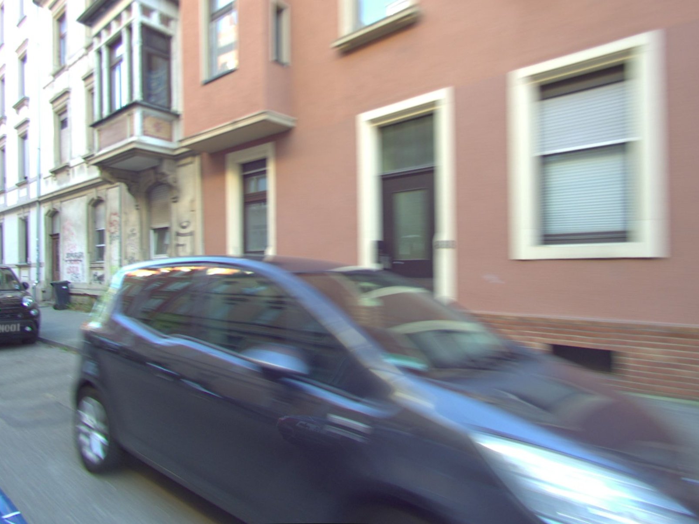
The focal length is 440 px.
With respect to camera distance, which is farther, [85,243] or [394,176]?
[85,243]

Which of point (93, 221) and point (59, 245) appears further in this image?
point (59, 245)

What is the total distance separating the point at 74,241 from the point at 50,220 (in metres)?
2.86

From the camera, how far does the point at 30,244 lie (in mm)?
16714

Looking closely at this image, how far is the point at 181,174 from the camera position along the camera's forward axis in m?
9.84

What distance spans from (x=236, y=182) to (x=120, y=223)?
4.97m

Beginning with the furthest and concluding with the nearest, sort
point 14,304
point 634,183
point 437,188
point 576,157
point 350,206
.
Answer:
1. point 14,304
2. point 350,206
3. point 437,188
4. point 576,157
5. point 634,183

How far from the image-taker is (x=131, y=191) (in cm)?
1084

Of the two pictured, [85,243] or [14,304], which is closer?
[14,304]

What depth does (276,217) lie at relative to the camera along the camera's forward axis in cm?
795

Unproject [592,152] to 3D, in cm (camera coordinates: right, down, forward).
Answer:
(283, -124, 529)

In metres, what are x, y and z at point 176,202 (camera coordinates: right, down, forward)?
(-4.02, -1.35, 9.88)

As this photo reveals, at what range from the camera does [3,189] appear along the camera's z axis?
19.5m

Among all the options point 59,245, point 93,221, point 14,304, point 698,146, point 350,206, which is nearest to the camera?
point 698,146

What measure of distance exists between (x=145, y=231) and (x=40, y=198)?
306 inches

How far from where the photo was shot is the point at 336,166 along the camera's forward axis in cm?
711

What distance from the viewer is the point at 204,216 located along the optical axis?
9382 millimetres

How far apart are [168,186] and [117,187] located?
323 cm

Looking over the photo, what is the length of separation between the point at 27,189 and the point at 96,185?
7.02 metres

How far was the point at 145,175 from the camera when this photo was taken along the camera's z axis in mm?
10692

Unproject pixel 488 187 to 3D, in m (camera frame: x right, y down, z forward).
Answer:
(1.76, -0.93, 5.67)

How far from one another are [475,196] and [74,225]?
13552mm

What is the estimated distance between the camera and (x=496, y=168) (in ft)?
18.3
